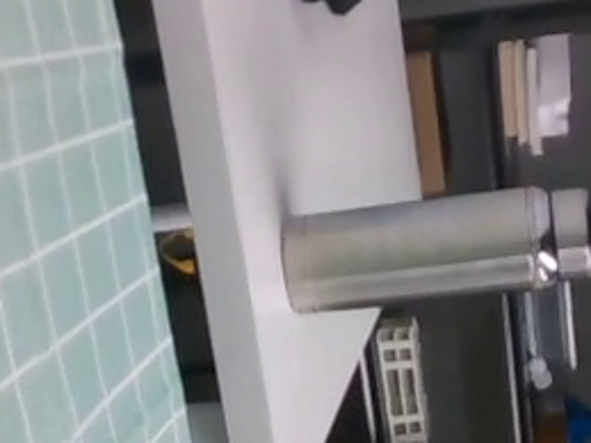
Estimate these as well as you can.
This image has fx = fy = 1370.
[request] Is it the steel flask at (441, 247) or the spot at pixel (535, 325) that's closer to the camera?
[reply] The steel flask at (441, 247)
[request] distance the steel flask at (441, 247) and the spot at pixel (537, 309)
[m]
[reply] 1.65 meters
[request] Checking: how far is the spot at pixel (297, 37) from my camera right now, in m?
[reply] 1.23 meters
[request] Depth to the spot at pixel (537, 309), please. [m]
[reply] 2.65 meters
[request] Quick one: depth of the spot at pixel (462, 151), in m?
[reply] 2.63 meters
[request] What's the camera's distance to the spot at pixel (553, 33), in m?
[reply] 2.57 meters
